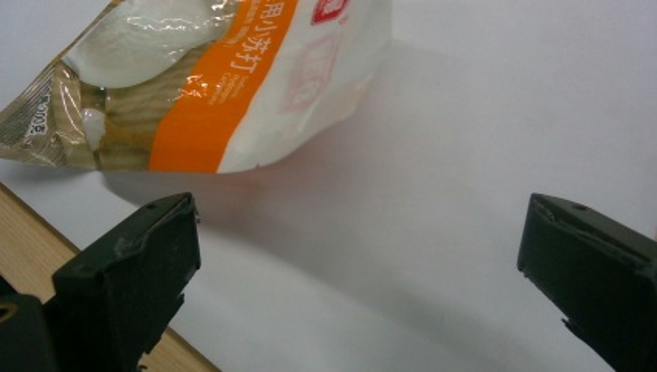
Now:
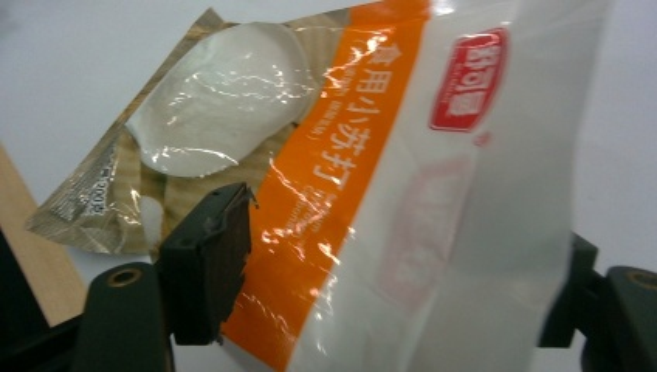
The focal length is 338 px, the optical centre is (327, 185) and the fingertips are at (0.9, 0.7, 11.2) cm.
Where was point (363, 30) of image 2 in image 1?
out of view
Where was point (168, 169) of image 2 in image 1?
[106, 83]
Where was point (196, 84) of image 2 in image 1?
[126, 24]
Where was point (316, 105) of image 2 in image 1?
[229, 29]
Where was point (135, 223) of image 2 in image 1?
[76, 143]
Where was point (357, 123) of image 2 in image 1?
[261, 36]
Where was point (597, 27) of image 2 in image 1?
out of view
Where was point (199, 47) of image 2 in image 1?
[125, 3]
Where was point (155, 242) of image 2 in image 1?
[99, 138]
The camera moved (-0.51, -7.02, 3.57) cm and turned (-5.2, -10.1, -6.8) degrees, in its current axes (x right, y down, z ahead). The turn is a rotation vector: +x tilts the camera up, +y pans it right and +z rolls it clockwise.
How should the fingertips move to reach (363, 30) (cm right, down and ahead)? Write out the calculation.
Same point in image 1: out of view, so can't triangulate
Depth ~ 15.6 cm
Right of the camera = (x - centre x) * depth / focal length = (363 - 327) * 15.6 / 338 = 1.7 cm
Down from the camera = (y - centre y) * depth / focal length = (30 - 185) * 15.6 / 338 = -7.2 cm
Offset = (right, down, depth) - fingertips = (1.7, -7.2, 15.6) - (0.9, 0.7, 11.2) = (0.8, -7.9, 4.4) cm
Between the fingers? no
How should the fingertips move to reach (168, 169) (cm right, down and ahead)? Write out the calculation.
Same point in image 1: (106, 83)
Lens distortion: small
Corrected for the turn = (106, 83) rotated by (5.2, 10.1, 6.8) degrees = (191, 38)
Disparity in y = 38 - 169 = -131 px
Pixels from centre = 38 - 185 = -147 px
Depth = (focal length * move down - pixels from centre * move ahead) / disparity = (338 * (-7.02) - (-147) * 3.57) / (-131) = (-2372.76 - (-524.79)) / (-131) = -1847.97 / (-131) = 14.1 cm
Right of the camera = (x - centre x) * depth / focal length = (168 - 327) * 14.1 / 338 = -6.6 cm
Down from the camera = (y - centre y) * depth / focal length = (169 - 185) * 14.1 / 338 = -0.7 cm
Offset = (right, down, depth) - fingertips = (-6.6, -0.7, 14.1) - (0.9, 0.7, 11.2) = (-7.5, -1.4, 2.9) cm
Between the fingers? no
